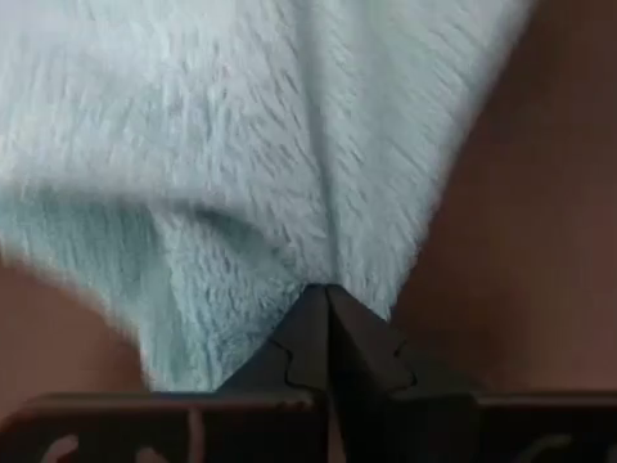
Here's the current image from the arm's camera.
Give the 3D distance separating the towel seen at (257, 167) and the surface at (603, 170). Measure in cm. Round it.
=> It comes to 9 cm.
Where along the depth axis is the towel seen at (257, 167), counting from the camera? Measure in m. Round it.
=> Maybe 0.10 m.
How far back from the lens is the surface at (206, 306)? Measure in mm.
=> 105 mm.
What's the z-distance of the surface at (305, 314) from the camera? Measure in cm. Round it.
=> About 9 cm from the camera.
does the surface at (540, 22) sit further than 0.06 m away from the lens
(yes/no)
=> Yes.
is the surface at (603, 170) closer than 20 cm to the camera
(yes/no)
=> Yes.
